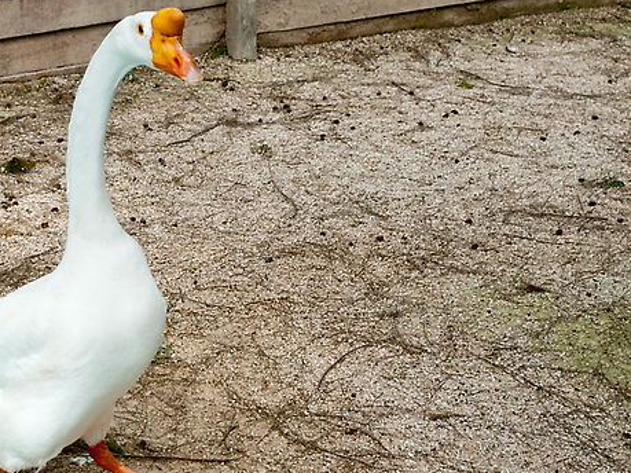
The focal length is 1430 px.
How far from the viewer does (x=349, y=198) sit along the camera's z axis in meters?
5.89

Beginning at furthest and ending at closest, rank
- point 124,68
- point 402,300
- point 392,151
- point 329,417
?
point 392,151 > point 402,300 > point 329,417 > point 124,68

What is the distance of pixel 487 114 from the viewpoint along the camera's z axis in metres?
6.85

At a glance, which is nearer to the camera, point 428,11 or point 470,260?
point 470,260

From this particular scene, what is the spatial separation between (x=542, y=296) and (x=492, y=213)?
75 centimetres

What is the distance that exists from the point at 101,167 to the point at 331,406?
1.27 m

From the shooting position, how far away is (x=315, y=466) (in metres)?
4.00

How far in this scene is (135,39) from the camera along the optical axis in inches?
125

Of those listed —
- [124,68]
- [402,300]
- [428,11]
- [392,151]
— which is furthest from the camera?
[428,11]

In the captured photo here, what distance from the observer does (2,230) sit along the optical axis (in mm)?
5463

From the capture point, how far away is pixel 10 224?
5510 mm

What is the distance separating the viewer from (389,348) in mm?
4686

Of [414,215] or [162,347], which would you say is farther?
[414,215]

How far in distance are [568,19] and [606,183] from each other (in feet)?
8.20

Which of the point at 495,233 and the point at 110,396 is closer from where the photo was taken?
the point at 110,396

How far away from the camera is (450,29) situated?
26.5ft

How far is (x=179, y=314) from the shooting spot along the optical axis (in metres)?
4.88

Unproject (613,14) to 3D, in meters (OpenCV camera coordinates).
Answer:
(1.76, -1.31, 8.45)

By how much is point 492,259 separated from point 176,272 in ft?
3.86

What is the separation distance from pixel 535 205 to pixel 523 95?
4.68 ft

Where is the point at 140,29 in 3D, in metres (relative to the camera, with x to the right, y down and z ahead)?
(-0.39, -0.46, 3.18)

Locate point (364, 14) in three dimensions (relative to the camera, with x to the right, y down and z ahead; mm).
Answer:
(273, -1222, 7844)

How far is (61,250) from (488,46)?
3.38 m
